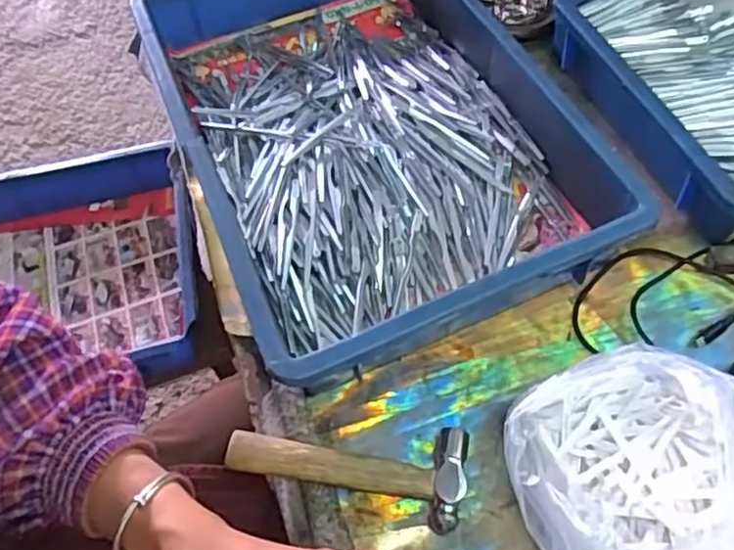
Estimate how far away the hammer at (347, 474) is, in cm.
43.8
